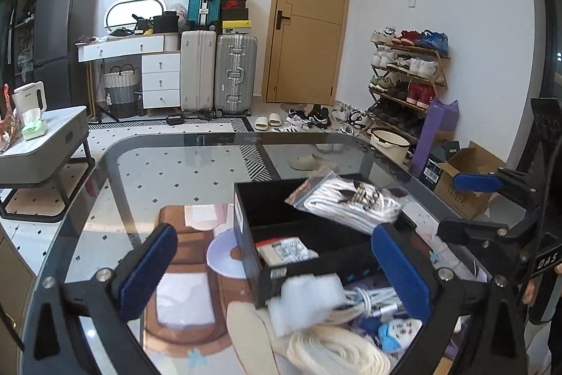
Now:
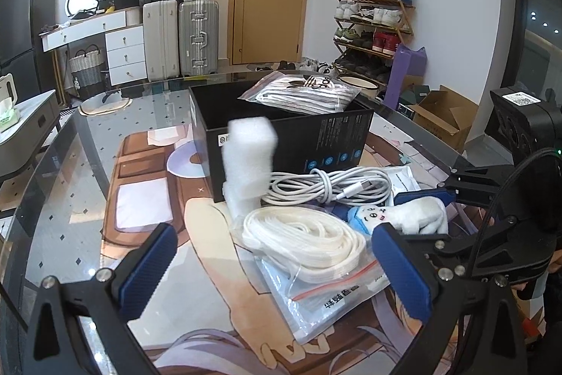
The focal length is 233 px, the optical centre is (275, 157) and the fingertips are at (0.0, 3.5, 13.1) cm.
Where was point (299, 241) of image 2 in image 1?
[338, 369]
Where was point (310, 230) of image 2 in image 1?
[347, 356]
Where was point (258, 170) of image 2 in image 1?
[320, 319]
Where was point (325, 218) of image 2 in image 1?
[360, 342]
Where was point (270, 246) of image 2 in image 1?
[313, 371]
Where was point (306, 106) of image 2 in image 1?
[354, 222]
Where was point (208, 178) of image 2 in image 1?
[250, 282]
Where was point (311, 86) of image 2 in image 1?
[361, 200]
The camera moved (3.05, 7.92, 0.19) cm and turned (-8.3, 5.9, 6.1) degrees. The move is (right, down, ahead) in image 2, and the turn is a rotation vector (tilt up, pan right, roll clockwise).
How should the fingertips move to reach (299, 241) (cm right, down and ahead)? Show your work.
Match in image 1: (338, 369)
Lens distortion: too large to triangulate
Depth ≈ 13.1 cm
Right of the camera ≈ 1.4 cm
Down from the camera ≈ 5.0 cm
Offset = (right, down, depth) - fingertips = (1.4, 5.0, 13.1) - (0.0, 3.5, 13.1) = (1.4, 1.5, 0.0) cm
Is that point where the fingertips would close? maybe
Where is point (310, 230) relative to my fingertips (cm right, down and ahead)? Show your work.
Match in image 1: (347, 356)
Lens distortion: too large to triangulate
Depth ≈ 14.4 cm
Right of the camera ≈ 2.3 cm
Down from the camera ≈ 4.7 cm
Offset = (right, down, depth) - fingertips = (2.3, 4.7, 14.4) - (0.0, 3.5, 13.1) = (2.3, 1.2, 1.3) cm
Is that point where the fingertips would close? maybe
